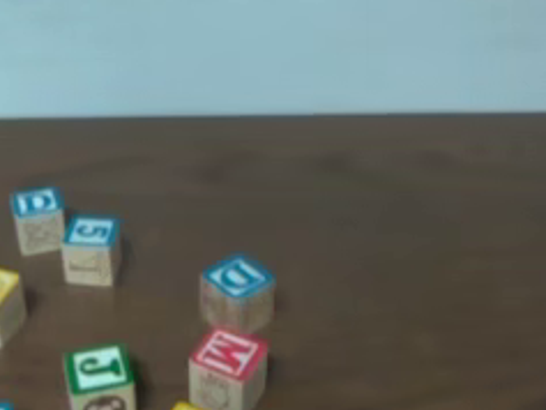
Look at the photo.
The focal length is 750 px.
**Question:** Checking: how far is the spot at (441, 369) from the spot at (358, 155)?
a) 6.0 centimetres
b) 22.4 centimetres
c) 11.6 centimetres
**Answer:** b) 22.4 centimetres

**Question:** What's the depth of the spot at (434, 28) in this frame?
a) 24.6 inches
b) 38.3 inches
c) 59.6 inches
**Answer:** a) 24.6 inches

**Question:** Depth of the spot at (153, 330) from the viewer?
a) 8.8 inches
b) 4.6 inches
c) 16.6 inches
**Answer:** c) 16.6 inches

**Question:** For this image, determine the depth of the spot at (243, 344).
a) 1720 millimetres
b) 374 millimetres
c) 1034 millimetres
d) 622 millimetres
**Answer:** b) 374 millimetres

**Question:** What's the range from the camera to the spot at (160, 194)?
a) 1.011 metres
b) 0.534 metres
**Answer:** b) 0.534 metres

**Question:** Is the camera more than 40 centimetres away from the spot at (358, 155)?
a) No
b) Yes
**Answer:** b) Yes

